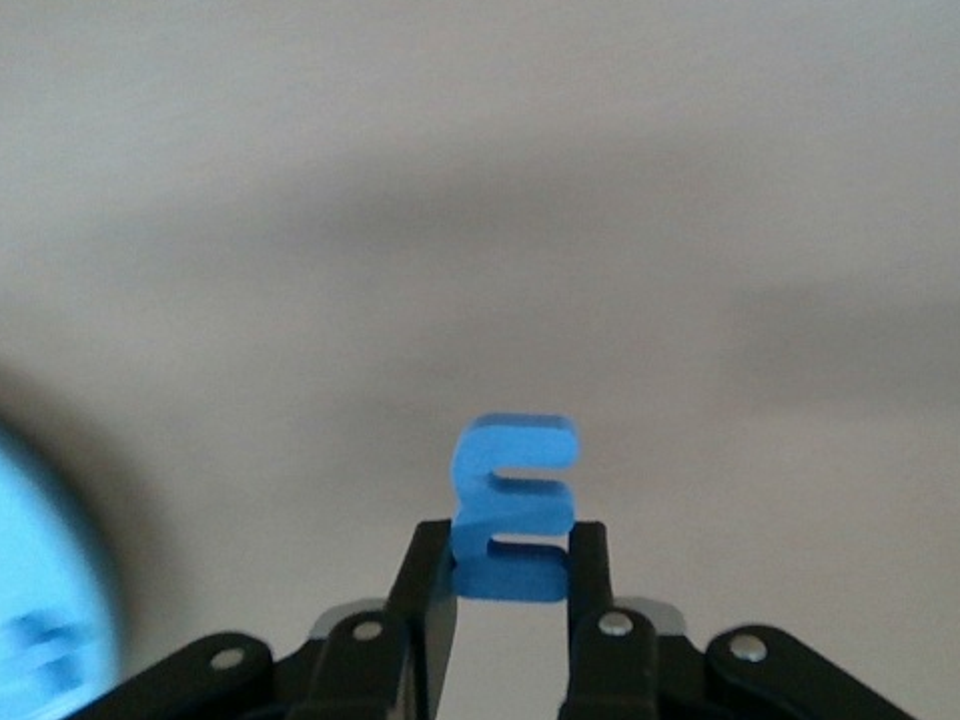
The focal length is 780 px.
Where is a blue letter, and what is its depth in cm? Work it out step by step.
Location: (512, 512)
Endpoints: (508, 600), (517, 415)
Span in pixels = √((517 − 508)² + (600 − 415)²) = 185 px
Real span ≈ 3.6 cm
Distance from the camera = focal length × real span / span in pixels = 780 × 3.6 / 185 = 15.2 cm
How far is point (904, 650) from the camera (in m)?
0.266
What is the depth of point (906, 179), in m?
0.224
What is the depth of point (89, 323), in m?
0.271
